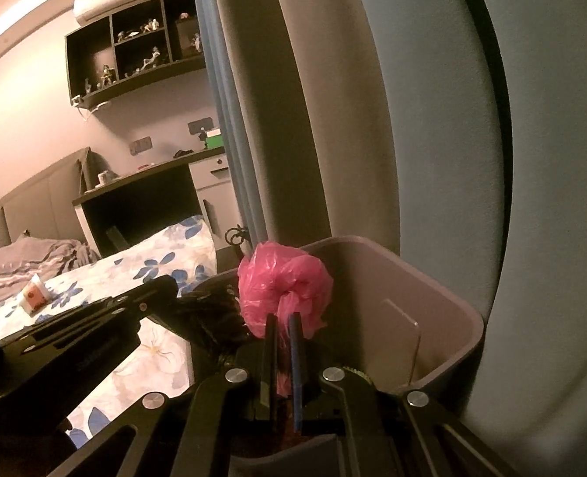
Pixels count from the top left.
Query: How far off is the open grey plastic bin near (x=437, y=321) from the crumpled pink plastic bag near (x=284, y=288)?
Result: 17.5 cm
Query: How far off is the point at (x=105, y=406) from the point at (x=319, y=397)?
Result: 26.6 cm
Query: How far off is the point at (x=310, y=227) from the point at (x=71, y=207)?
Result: 180.0 cm
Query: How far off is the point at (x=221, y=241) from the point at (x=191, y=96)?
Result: 112.2 cm
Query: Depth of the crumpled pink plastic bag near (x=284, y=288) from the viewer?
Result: 14.9 cm
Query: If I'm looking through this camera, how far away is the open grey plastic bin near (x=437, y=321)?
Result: 22.9 cm
